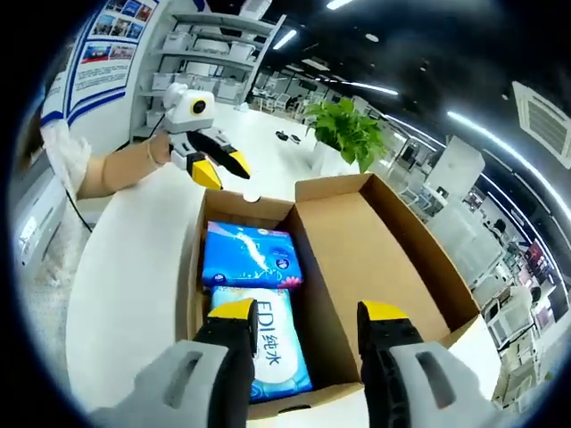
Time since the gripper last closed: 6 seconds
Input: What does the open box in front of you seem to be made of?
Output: Brown cardboard
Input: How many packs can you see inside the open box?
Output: Two packs
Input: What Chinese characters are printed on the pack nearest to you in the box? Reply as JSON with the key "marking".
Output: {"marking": "纯水"}
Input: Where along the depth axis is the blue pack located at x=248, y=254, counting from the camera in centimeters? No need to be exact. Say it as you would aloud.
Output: Twenty-four centimetres.
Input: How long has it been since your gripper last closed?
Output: It has been 6 seconds since my gripper last closed.
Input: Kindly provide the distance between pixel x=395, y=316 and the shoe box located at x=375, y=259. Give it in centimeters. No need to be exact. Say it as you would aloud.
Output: Eighteen centimetres.
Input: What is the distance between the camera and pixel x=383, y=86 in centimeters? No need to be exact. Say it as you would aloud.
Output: Three hundred fifty-three centimetres.
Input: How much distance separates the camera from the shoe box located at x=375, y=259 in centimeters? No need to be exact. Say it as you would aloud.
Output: Twenty-five centimetres.
